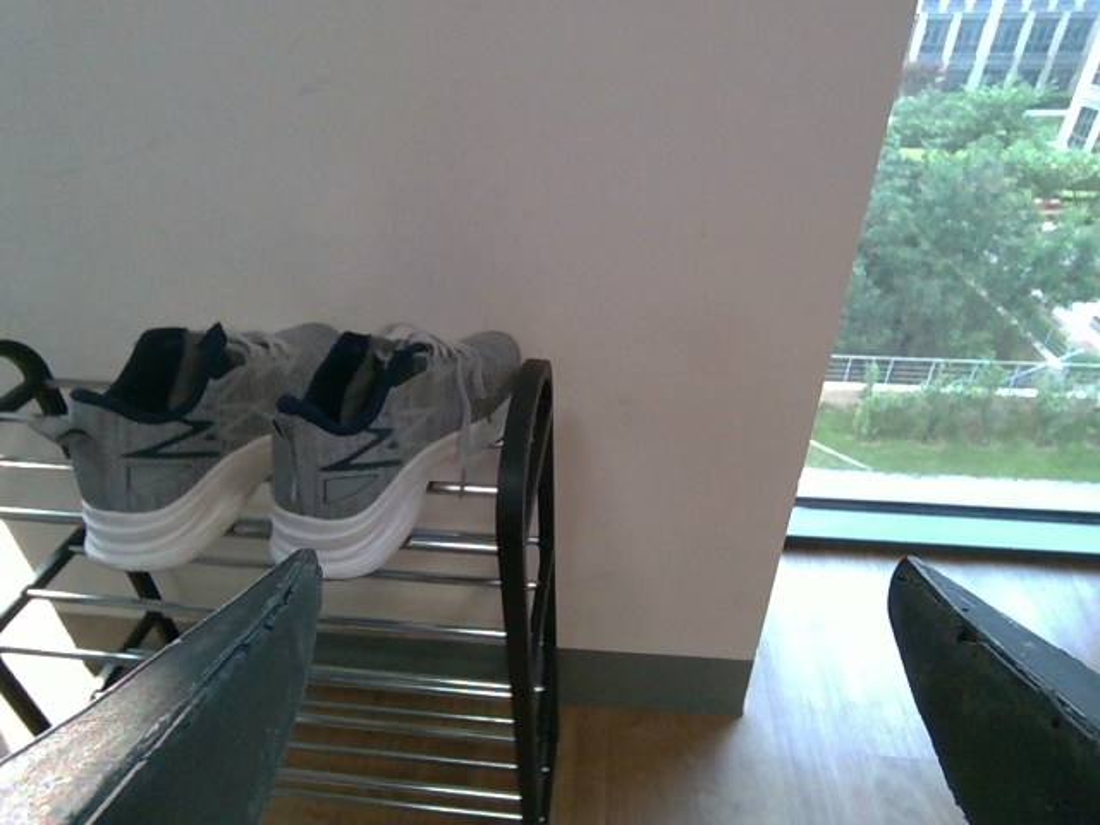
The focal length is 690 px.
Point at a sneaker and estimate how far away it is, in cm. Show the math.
Position in the image: (391, 408)
Edge pixels: (271, 548), (458, 342)
Size in pixels = √((458 − 271)² + (548 − 342)²) = 278 px
Physical size ≈ 18.1 cm
Distance = focal length × physical size / size in pixels = 690 × 18.1 / 278 = 44.9 cm
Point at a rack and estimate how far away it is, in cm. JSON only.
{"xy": [452, 729], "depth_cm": 88.0}
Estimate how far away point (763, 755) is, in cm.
86.8
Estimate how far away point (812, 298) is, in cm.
55.2
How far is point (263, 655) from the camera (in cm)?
8.1
